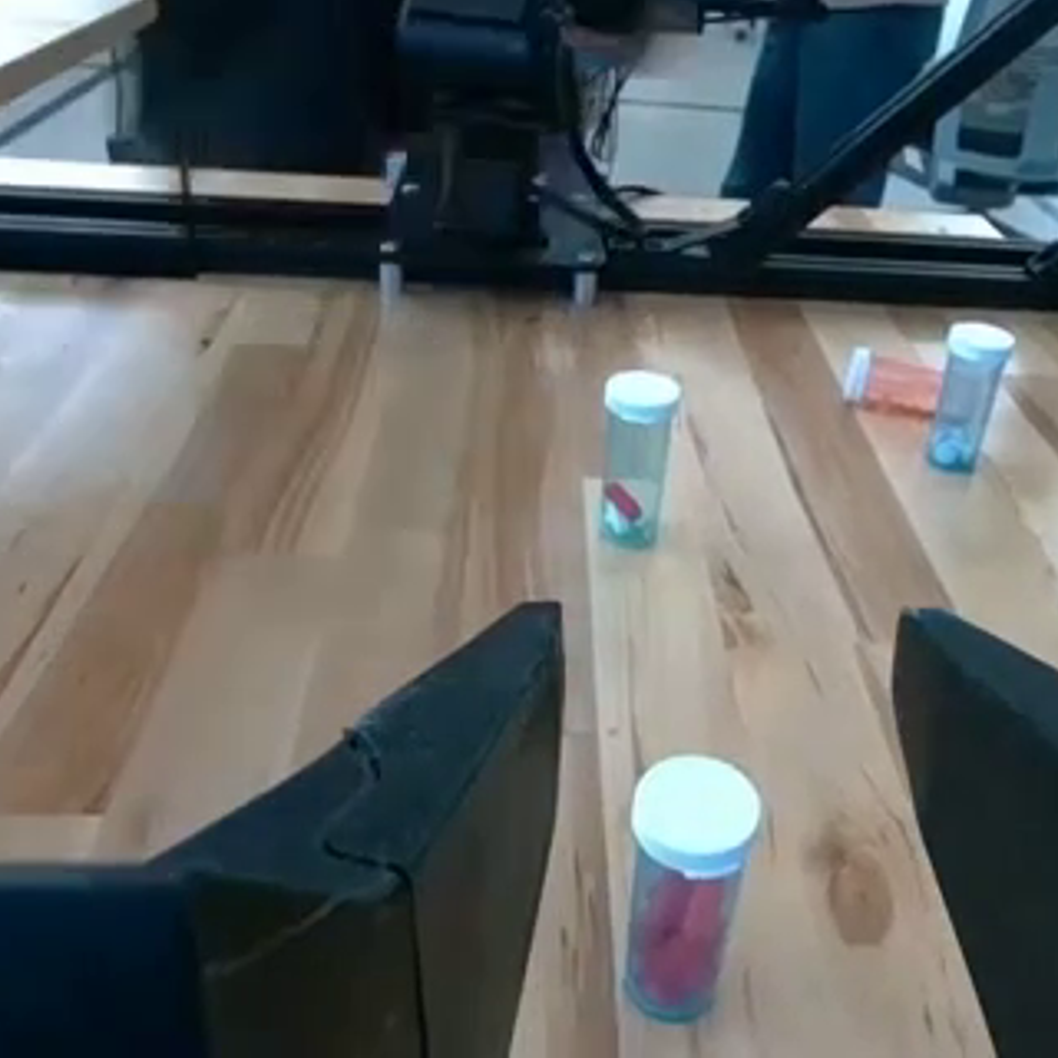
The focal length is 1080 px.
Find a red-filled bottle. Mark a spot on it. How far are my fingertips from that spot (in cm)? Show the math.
Where the fingertips would meet: at (751, 659), depth ≈ 11.0 cm
Red-filled bottle: at (689, 877), depth ≈ 21.6 cm
Forward = object depth − fingertip depth = 21.6 − 11.0 = 10.6 cm
Right of the fingertips ≈ -0.3 cm
Down from the fingertips ≈ 6.3 cm
Distance = √(forward² + right² + down²) = √(10.6² + (-0.3)² + 6.3²) = 12.3 cm
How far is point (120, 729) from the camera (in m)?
0.304
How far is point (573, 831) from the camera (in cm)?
28.9
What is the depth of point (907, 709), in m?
0.102
